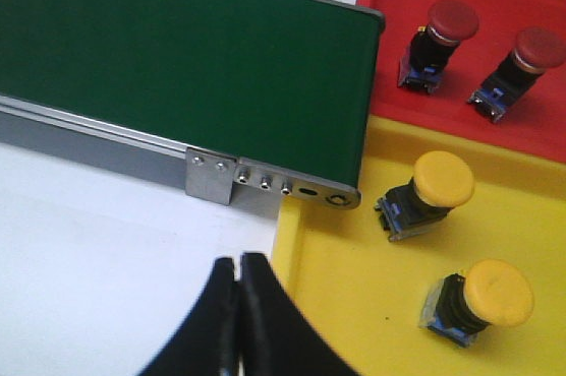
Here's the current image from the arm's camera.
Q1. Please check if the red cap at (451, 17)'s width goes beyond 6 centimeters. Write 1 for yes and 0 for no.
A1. 0

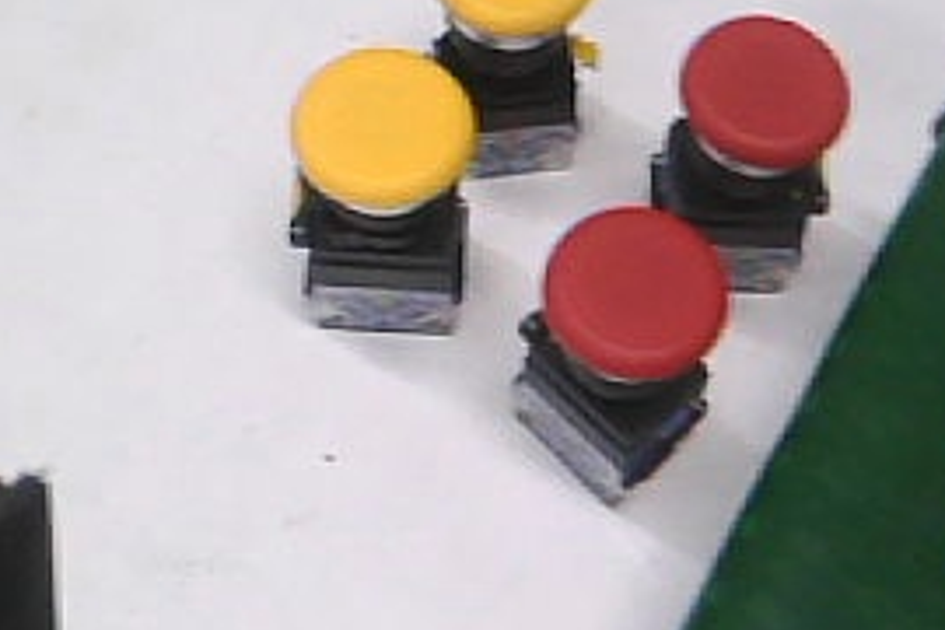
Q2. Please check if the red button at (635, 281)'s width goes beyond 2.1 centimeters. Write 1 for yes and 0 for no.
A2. 1

